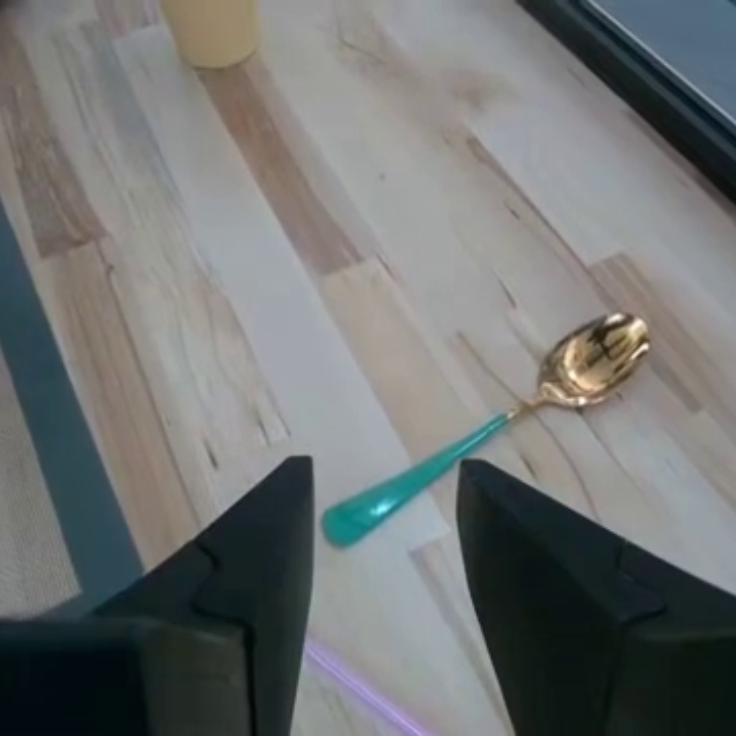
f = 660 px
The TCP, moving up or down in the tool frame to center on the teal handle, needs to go 10 centimeters down.
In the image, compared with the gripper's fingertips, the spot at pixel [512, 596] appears lower.
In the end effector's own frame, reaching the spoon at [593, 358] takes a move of 11 centimeters right, 4 centimeters down and 18 centimeters forward.
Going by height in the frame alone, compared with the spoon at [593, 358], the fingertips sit lower.
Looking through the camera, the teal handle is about 28 centimeters away.
